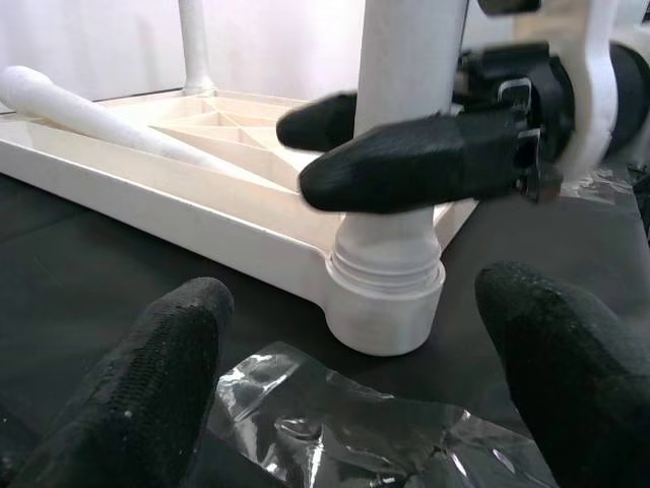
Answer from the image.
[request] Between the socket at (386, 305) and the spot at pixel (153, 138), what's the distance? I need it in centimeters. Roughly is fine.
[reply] 27 centimeters
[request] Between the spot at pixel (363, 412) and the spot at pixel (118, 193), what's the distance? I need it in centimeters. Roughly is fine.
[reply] 23 centimeters
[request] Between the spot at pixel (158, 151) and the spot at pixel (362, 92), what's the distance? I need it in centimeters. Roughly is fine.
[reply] 24 centimeters
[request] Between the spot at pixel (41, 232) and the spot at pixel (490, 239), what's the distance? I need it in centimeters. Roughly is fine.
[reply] 33 centimeters
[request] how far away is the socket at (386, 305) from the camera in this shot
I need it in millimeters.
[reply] 186 millimeters
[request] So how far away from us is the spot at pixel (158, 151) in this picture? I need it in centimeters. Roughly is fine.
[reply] 35 centimeters
